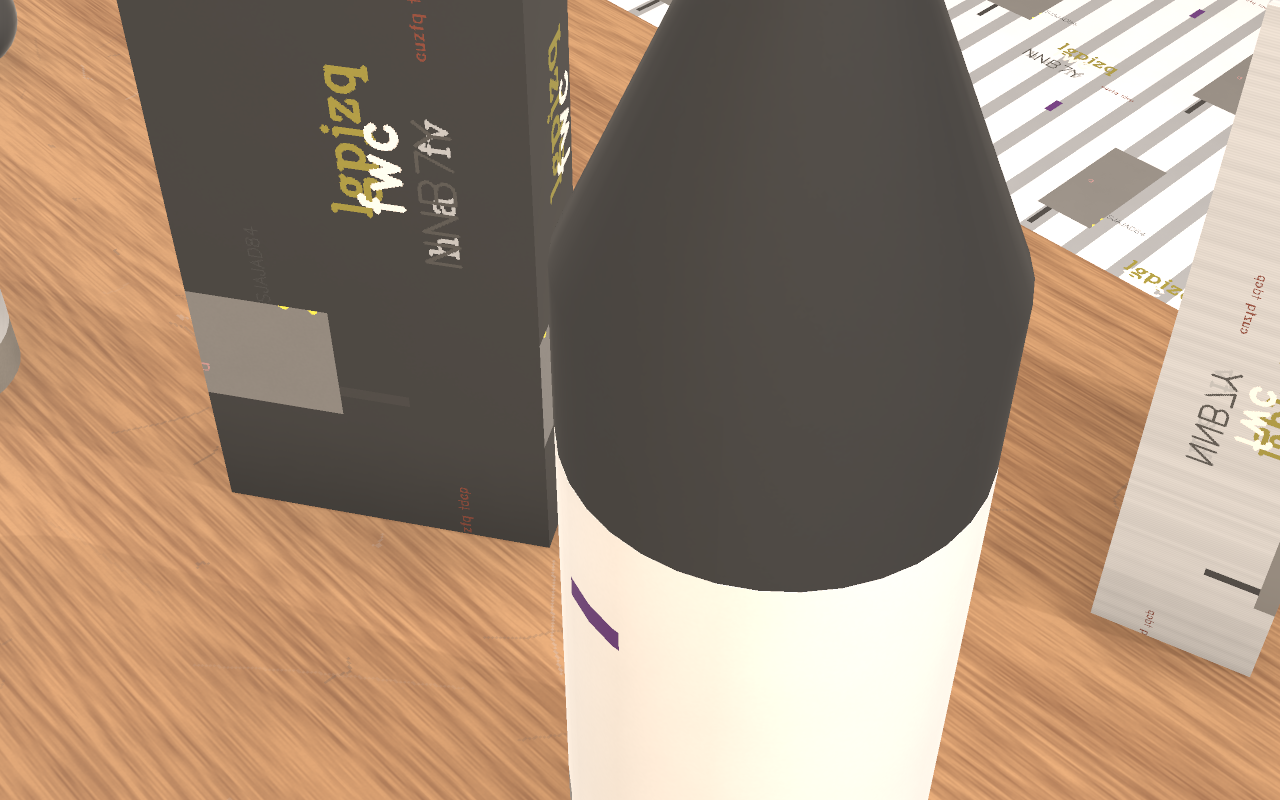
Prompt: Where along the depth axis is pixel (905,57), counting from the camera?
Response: Its depth is about 22.2 cm.

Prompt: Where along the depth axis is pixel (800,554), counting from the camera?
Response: Its depth is about 25.5 cm.

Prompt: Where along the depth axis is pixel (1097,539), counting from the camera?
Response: Its depth is about 47.1 cm.

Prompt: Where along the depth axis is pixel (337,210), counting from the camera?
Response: Its depth is about 40.1 cm.

